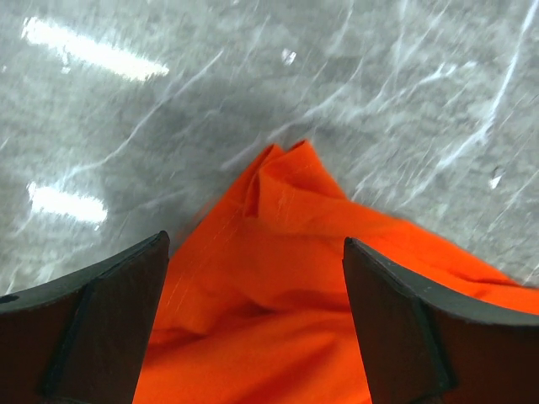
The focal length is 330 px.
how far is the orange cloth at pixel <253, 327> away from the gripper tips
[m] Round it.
Around 0.06 m to the orange cloth at pixel <253, 327>.
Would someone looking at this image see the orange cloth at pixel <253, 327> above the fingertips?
No.
